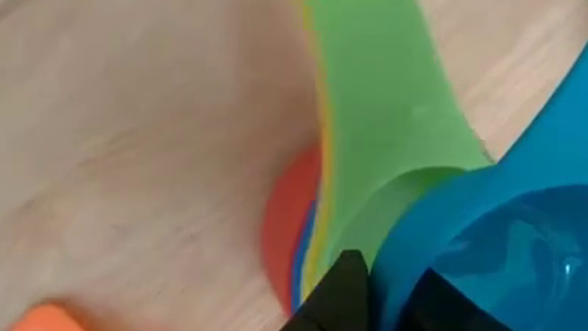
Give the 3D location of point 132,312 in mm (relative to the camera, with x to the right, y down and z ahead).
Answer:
(-58, 53, 176)

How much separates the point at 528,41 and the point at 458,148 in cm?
10.5

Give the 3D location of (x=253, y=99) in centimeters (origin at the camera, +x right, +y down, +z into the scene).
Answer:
(-1.4, -2.4, 17.7)

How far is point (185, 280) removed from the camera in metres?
0.18

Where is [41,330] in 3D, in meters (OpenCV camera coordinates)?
(-0.083, 0.054, 0.162)

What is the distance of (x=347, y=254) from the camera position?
100 mm

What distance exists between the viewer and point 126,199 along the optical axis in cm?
17.0

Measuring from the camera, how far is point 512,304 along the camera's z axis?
112mm

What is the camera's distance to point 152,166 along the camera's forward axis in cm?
17.1

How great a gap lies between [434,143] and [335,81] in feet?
0.11

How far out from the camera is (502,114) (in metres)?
0.21

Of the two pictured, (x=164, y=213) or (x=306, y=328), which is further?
(x=164, y=213)

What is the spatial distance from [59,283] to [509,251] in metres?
0.14

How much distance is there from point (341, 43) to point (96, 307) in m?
0.12

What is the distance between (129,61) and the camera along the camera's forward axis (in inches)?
6.42

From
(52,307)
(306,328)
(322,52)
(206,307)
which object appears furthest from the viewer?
(206,307)

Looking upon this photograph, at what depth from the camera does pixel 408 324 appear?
0.238 feet

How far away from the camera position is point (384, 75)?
12.7 cm

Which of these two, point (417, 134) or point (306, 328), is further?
point (417, 134)

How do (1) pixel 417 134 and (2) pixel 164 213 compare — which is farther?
(2) pixel 164 213

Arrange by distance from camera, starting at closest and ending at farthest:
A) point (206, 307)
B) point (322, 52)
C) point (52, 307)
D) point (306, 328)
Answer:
1. point (306, 328)
2. point (322, 52)
3. point (52, 307)
4. point (206, 307)

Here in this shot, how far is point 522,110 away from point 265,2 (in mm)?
124

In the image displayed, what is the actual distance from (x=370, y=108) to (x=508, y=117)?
4.55 inches
